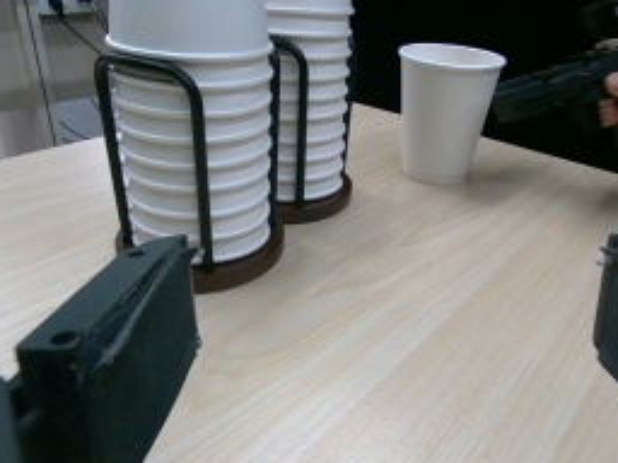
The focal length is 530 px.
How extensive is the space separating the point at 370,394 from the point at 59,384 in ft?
0.65

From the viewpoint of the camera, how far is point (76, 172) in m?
0.46

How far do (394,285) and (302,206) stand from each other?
100mm

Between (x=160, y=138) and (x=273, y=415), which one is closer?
(x=273, y=415)

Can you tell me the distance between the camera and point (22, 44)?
155.5 centimetres

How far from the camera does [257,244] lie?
329 mm

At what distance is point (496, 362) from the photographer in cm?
26.5

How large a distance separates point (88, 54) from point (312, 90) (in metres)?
1.57

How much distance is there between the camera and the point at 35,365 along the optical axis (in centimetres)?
6.6

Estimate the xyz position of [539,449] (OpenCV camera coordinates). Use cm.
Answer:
(10.0, 9.4, 21.8)

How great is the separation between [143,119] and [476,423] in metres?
0.22

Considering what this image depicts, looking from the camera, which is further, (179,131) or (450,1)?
(450,1)

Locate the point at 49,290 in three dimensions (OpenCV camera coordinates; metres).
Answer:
(-0.147, 0.034, 0.312)

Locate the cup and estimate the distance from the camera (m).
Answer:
(447,109), 0.419 m

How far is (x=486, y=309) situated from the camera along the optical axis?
30.4 cm

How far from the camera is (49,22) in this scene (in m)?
1.58

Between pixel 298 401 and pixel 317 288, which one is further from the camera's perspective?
pixel 317 288

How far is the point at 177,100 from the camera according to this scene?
26.7 centimetres
